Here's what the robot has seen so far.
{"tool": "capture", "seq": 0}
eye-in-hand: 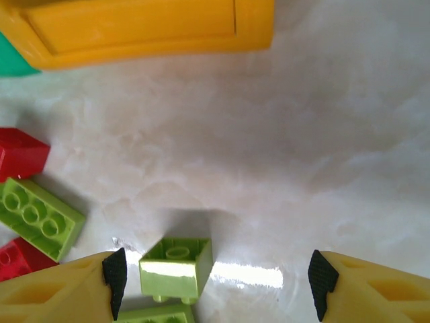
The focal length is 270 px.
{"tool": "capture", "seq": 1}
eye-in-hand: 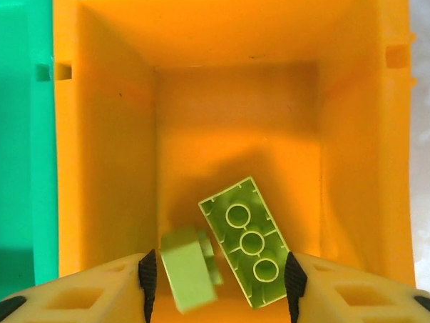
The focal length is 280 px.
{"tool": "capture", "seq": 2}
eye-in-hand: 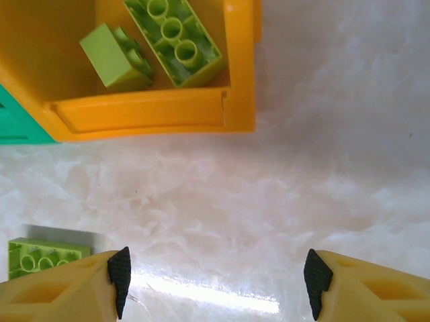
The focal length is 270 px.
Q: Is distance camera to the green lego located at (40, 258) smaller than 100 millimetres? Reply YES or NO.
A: NO.
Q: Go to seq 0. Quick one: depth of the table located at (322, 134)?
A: Approximately 140 millimetres.
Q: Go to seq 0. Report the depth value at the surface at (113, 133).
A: Approximately 165 millimetres.
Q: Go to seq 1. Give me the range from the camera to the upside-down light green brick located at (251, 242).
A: Approximately 150 millimetres.
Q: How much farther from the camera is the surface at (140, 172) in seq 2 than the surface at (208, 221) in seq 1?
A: 36 millimetres.
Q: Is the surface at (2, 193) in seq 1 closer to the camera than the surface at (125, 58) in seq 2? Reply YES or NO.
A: NO.
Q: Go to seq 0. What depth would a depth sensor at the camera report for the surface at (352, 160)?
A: Approximately 139 millimetres.
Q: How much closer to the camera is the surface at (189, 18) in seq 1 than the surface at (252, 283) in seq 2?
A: 53 millimetres.
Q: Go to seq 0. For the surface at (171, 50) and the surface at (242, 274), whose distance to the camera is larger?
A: The surface at (242, 274).
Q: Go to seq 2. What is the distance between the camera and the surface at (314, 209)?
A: Approximately 160 millimetres.
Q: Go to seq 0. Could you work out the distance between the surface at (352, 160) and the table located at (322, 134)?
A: Approximately 20 millimetres.
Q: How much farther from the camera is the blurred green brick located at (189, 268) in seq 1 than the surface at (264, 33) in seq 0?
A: 30 millimetres.
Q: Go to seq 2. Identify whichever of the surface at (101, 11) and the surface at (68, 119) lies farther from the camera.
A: The surface at (101, 11).
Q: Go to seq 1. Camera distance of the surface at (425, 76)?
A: Approximately 155 millimetres.
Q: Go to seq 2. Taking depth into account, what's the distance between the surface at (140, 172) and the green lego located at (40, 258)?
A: Approximately 101 millimetres.
